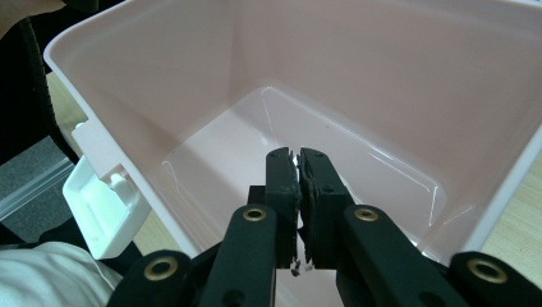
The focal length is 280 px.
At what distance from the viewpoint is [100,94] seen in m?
0.186

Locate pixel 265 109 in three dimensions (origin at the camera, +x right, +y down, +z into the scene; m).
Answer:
(-0.005, -0.044, 0.277)

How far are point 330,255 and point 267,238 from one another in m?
0.025

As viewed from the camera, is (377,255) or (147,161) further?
(147,161)

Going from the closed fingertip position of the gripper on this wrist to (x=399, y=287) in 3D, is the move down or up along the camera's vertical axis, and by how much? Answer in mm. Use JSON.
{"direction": "down", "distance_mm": 17}

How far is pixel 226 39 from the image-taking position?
0.238m

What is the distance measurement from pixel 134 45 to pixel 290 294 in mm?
195

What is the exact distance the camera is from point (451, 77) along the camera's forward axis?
147 mm

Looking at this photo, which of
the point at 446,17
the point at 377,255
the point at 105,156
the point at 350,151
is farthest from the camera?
the point at 350,151

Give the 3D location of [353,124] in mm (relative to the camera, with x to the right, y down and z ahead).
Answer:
(73, -25, 243)

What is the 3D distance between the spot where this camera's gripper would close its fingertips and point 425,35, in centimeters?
10.4

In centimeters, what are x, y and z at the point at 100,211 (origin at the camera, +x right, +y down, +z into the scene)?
(-6.8, 2.3, 11.0)

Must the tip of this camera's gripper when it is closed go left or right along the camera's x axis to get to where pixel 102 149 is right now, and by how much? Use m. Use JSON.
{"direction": "left", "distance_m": 0.069}

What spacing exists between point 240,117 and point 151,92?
0.287 ft

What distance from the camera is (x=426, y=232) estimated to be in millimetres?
185

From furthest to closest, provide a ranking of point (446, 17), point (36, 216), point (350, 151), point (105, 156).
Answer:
point (36, 216) > point (350, 151) > point (446, 17) > point (105, 156)

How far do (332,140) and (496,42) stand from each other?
13.5 centimetres

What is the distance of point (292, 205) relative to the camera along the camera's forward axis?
77 millimetres

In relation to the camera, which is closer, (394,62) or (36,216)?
(394,62)

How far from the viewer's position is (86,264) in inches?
9.92

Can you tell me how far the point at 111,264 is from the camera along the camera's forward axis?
26.7 centimetres

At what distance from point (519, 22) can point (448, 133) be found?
0.074 m

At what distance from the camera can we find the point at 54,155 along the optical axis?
1.197 meters

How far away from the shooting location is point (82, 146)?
10.2 cm

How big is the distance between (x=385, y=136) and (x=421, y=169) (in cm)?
3.6

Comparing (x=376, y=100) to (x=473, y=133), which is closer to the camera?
(x=473, y=133)

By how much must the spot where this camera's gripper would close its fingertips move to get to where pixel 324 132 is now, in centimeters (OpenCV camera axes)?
(3.9, -2.5, 13.8)
